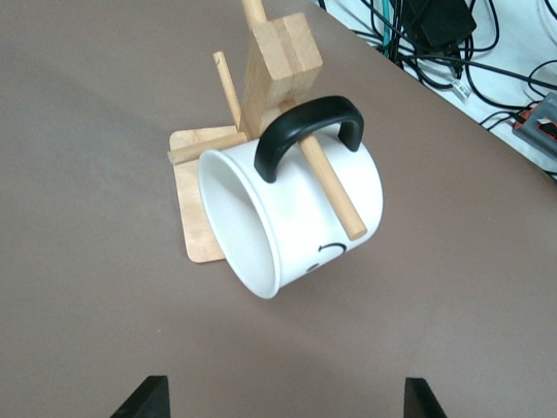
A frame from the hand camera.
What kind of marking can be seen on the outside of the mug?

It has thin, dark curved lines on its side, like part of a simple drawing.

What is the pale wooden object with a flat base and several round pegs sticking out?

It is a wooden mug rack.

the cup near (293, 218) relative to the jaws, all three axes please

right: 0.0 cm, up: 7.3 cm and forward: 5.7 cm

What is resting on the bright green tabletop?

The tabletop is not bright green but brownish-grey, and a wooden stand holding a mug rests on it.

